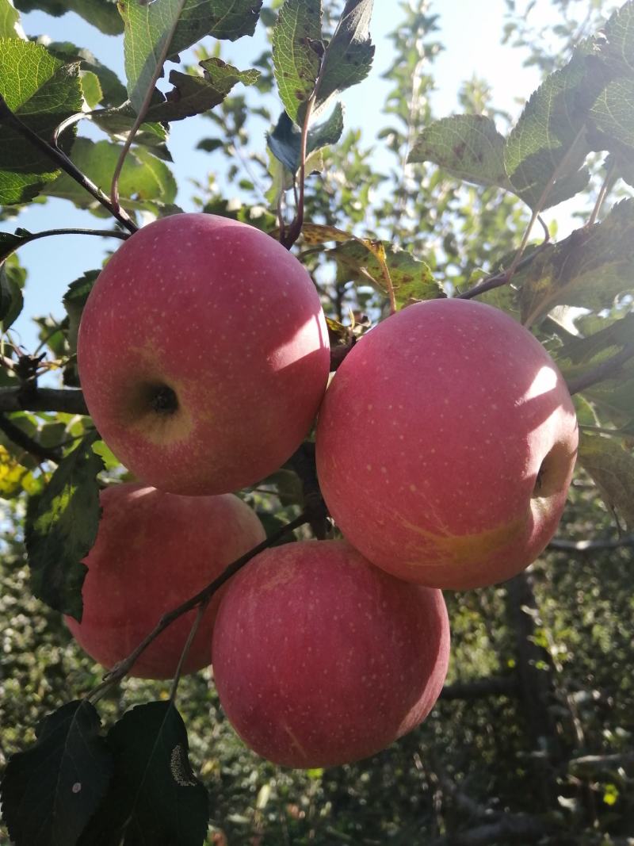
the ripe apple located at (x=448, y=444) width = 7.9 cm
dist the green leaf located at (x=65, y=530) to the ripe apple located at (x=448, y=444) = 14.6 cm
the ripe apple located at (x=448, y=444) z-depth = 24.2 cm
